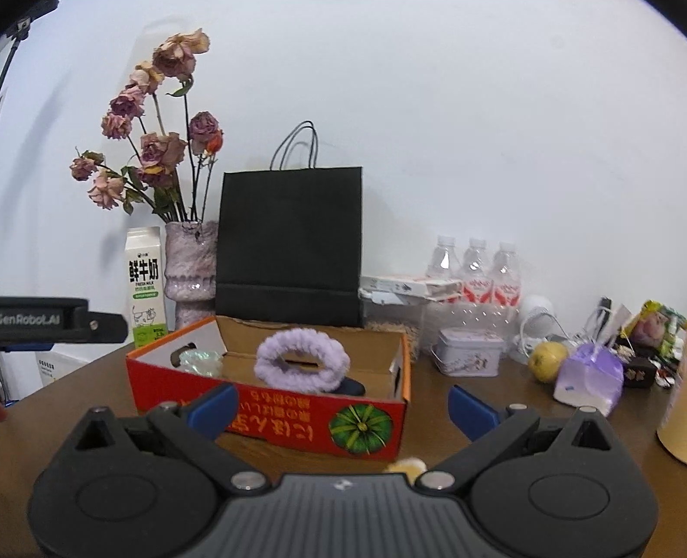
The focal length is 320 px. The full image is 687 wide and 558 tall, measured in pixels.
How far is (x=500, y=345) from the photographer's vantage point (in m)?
0.49

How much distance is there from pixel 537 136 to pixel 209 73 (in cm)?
76.4

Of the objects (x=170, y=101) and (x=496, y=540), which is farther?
(x=170, y=101)

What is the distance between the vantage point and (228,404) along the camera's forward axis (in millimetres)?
112

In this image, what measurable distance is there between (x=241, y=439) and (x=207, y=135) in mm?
445

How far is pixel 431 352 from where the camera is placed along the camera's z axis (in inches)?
21.91

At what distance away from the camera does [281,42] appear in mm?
593

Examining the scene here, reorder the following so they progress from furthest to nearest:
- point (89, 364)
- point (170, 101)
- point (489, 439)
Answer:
1. point (170, 101)
2. point (89, 364)
3. point (489, 439)

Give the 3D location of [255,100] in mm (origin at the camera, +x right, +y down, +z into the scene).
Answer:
(-193, -400, 619)

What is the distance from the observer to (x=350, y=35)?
57.4 centimetres

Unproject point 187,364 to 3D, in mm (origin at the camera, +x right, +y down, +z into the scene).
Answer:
(-207, 109, 380)

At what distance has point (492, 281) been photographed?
569 millimetres

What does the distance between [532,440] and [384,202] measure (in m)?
0.58

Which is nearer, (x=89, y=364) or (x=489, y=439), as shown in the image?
(x=489, y=439)

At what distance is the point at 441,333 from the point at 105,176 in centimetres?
66.3

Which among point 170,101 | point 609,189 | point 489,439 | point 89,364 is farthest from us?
point 170,101

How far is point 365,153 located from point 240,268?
0.33m

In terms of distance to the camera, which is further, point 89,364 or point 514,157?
point 514,157

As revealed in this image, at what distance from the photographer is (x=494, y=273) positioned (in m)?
0.58

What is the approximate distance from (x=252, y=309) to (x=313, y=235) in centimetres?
16.7

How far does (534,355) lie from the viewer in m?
0.46

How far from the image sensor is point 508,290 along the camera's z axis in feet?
1.81

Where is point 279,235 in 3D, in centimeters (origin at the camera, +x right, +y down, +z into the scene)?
(-10.6, -7.4, 53.1)
